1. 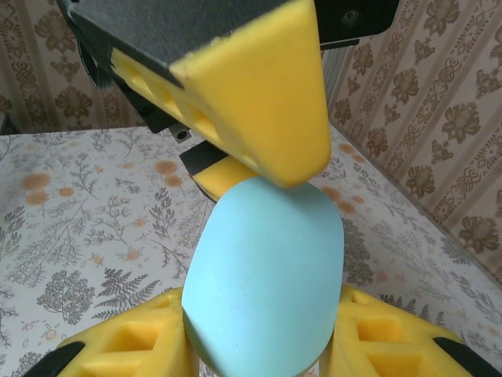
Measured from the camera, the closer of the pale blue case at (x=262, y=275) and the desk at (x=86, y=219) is the pale blue case.
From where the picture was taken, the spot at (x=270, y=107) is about 7.0 cm away.
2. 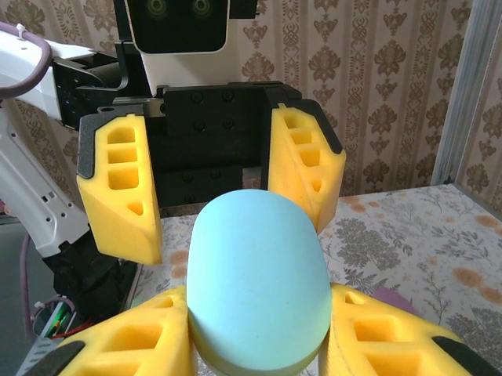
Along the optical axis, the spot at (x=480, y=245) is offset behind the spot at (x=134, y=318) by 47.3 cm.
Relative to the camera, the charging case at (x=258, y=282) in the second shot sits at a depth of 7.9 cm.
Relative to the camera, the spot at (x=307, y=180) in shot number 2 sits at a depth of 12.3 cm.
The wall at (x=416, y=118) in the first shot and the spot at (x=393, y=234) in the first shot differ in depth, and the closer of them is the spot at (x=393, y=234) in the first shot.
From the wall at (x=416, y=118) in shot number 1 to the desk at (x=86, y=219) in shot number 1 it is 62.3 cm.
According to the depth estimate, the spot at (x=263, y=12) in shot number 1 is 6.6 cm from the camera.
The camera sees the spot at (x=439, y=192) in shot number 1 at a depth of 58.5 cm.
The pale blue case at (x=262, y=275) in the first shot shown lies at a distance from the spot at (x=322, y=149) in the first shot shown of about 3.5 cm.
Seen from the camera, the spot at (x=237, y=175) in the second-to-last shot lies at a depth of 14.4 cm.
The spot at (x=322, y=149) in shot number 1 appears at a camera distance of 7.6 cm.
